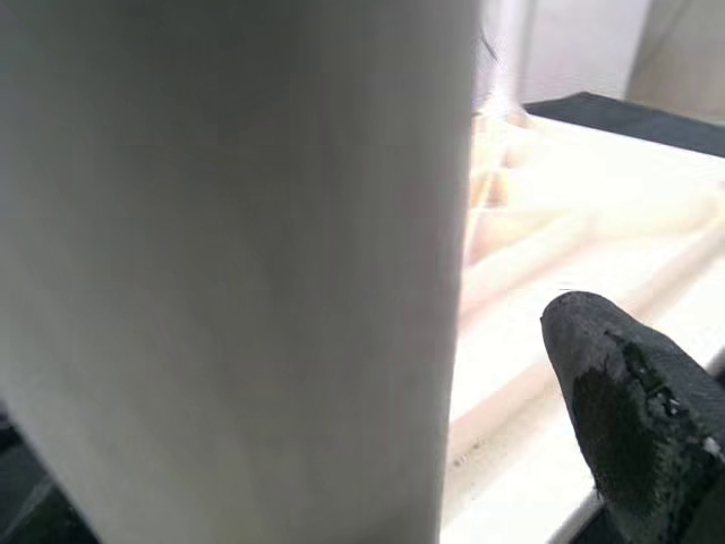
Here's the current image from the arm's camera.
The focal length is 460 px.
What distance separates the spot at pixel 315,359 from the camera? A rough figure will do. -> The distance from the camera to the spot at pixel 315,359 comes out to 56 millimeters.
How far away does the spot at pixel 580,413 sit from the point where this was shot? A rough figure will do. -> The spot at pixel 580,413 sits 78 millimeters from the camera.
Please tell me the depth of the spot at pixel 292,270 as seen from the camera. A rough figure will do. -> The spot at pixel 292,270 sits 50 millimeters from the camera.
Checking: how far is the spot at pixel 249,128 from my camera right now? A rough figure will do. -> Seen from the camera, the spot at pixel 249,128 lies at a depth of 42 millimeters.
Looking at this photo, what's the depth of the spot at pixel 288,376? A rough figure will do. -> From where the picture was taken, the spot at pixel 288,376 is about 56 millimeters away.
